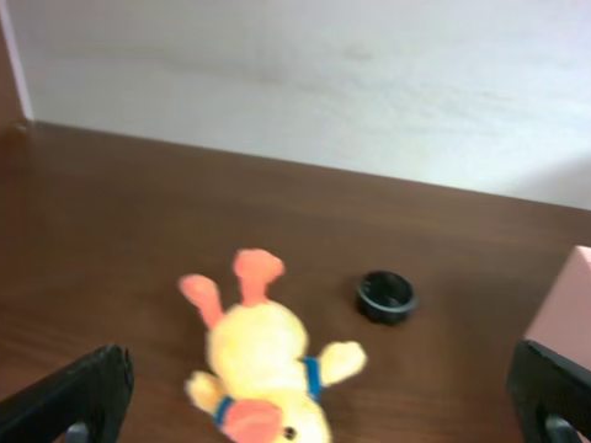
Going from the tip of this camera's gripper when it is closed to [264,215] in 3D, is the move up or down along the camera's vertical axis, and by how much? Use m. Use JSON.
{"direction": "up", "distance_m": 0.041}

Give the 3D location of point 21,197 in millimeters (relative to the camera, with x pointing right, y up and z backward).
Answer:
(-317, 28, -483)

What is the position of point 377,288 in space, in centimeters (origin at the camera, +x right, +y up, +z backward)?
(7.5, -6.1, -36.2)

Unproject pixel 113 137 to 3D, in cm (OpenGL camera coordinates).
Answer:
(-29.0, 13.5, -66.0)

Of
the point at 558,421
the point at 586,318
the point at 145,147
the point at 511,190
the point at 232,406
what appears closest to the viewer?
the point at 558,421

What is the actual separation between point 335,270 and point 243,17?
1.207 feet

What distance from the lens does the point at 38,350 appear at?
304 millimetres

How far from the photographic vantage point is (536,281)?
1.369 feet

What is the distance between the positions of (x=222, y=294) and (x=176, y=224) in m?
0.130

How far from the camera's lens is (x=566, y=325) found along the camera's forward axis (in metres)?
0.286

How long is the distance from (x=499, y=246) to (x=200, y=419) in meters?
0.387

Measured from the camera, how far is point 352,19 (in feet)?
1.695

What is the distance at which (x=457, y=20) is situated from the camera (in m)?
0.492

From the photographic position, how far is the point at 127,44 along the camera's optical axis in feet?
1.948

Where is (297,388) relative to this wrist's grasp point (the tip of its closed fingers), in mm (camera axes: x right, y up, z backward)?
(-4, -67, -146)

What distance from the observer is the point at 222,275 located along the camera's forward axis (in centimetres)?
39.3

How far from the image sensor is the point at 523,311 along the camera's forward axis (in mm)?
375

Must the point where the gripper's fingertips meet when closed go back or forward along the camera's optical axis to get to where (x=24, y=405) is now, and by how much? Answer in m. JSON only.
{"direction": "back", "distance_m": 0.028}

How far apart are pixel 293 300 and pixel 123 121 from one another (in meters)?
0.461

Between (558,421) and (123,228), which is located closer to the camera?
(558,421)

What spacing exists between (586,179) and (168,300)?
23.34 inches

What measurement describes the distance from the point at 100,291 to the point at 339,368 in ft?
0.756

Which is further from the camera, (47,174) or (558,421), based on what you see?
(47,174)

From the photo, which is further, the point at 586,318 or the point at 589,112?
the point at 589,112

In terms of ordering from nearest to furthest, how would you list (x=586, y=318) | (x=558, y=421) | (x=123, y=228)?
(x=558, y=421)
(x=586, y=318)
(x=123, y=228)

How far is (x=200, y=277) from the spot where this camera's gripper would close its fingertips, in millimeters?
202

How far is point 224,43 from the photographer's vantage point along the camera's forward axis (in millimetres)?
565
